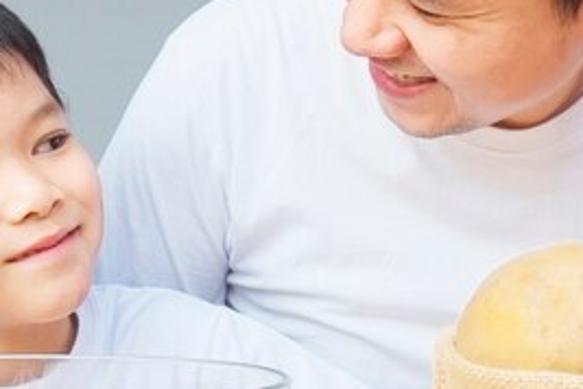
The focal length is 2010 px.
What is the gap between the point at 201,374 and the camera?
1.20 m

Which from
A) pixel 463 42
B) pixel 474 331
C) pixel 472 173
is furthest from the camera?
pixel 472 173

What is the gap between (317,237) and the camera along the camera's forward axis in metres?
1.79

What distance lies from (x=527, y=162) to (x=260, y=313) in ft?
0.99

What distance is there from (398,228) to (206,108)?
0.20m

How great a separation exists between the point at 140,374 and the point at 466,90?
0.41 meters

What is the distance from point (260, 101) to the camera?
181 cm

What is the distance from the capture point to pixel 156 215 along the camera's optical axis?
182cm

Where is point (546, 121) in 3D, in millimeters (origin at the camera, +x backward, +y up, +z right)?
(-1705, 61, 214)

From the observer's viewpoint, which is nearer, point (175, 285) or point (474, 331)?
point (474, 331)

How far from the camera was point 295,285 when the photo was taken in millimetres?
1816

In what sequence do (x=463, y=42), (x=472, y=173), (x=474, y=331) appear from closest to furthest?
(x=474, y=331)
(x=463, y=42)
(x=472, y=173)

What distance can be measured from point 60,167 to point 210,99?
28 cm

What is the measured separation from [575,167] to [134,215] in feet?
1.31

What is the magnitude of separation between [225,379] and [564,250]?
334 mm

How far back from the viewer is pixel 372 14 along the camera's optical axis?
1424mm

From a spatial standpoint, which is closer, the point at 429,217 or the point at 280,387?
the point at 280,387

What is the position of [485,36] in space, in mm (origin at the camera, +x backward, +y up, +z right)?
(-1460, 114, 140)

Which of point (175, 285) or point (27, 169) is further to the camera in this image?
point (175, 285)

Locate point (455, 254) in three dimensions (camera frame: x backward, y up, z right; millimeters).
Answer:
(-1762, -52, 142)

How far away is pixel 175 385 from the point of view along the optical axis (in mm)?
1192

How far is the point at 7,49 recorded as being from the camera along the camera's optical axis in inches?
62.9

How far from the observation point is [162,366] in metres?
1.19
